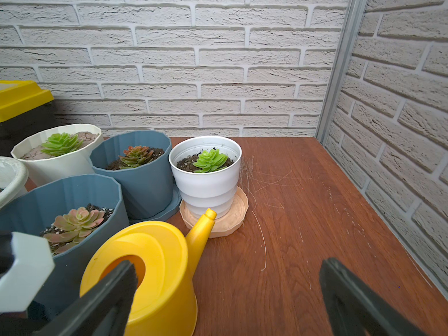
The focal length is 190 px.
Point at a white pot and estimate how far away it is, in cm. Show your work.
Position in the image: (207, 190)
Endpoints: (174, 177), (238, 177)
Apparent size = 238 - 174 = 64 px
Physical size ≈ 10.6 cm
Depth = focal length · physical size / apparent size = 190 · 10.6 / 64 = 31.5 cm
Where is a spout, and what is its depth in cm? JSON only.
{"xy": [197, 236], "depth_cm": 21.8}
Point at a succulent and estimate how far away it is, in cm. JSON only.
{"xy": [81, 221], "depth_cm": 25.2}
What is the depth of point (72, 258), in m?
0.191
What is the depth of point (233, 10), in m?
0.521
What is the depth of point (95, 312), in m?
0.069
